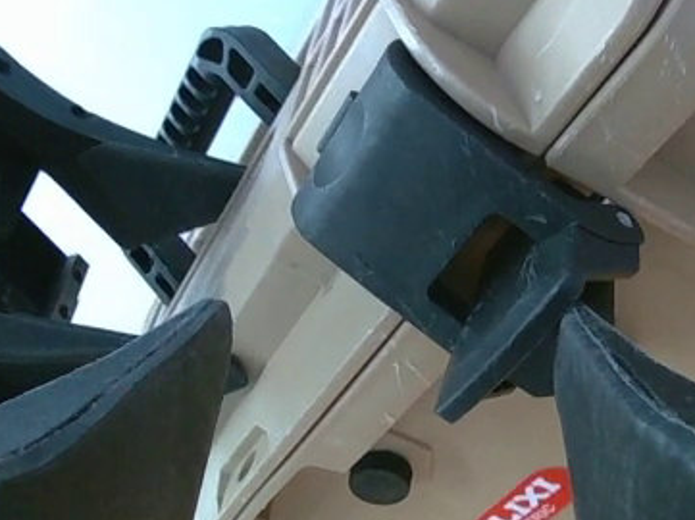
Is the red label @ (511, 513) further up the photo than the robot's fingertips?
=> No.
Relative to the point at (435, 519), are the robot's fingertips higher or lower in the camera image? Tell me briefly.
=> The robot's fingertips are higher in the camera image.
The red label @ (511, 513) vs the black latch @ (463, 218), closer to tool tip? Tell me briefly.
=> Looks like the black latch.
